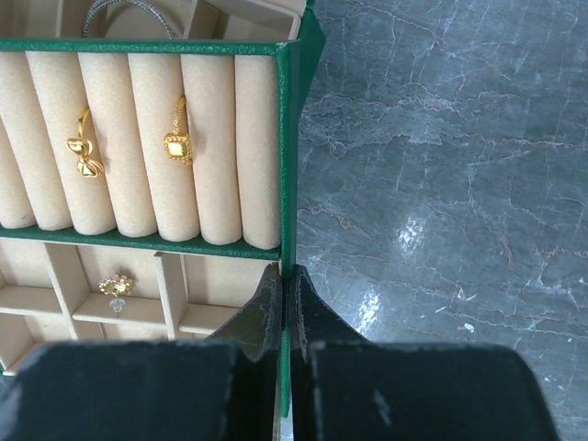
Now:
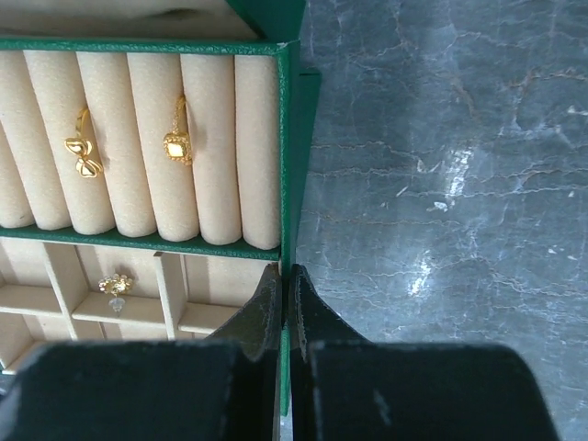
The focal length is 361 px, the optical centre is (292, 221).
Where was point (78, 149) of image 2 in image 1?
moved
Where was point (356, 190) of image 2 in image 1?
[403, 300]
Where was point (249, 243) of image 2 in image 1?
moved
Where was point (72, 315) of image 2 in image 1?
moved
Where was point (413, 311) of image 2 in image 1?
hidden
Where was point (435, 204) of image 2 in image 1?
[465, 325]
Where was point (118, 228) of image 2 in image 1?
moved
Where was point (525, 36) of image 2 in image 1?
[559, 222]
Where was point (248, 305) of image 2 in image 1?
on the gripper
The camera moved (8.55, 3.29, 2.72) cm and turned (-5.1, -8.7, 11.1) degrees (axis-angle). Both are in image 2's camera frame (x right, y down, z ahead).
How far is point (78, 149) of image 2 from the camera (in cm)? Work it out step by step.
In image 1: it moved, so can't triangulate
Estimated depth ~ 11.3 cm
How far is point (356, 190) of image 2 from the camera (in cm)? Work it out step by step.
In image 1: (403, 300)
Lens distortion: small
With the camera's turn undone = (403, 300) rotated by (5.1, 8.7, -11.1) degrees = (475, 242)
Disparity in x = 475 - 356 = 119 px
Pixels from centre = 475 - 292 = 183 px
Depth = (focal length * move right - pixels from centre * move ahead) / disparity = (361 * 8.55 - 183 * 2.72) / 119 = (3086.55 - 497.76) / 119 = 2588.79 / 119 = 21.8 cm
